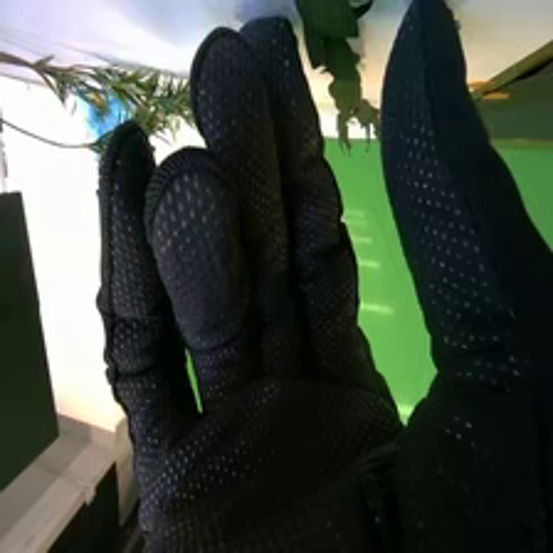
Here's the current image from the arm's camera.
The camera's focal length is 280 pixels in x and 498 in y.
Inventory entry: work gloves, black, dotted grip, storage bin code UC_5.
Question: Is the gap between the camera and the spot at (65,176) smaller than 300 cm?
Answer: yes

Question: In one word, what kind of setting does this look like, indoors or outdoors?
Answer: Indoors

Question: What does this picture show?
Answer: A hand in a black glove with small pale dots is held up close to the camera, with leafy greenery and a bright green panel behind it.

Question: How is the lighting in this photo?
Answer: The background is very bright and washed out on the left, while the nearest objects look dark.

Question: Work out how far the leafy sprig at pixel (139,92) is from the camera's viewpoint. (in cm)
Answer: 14.1 cm

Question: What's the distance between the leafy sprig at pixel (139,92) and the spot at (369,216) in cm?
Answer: 74.7 cm

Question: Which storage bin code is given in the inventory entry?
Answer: The storage bin code is UC_5.

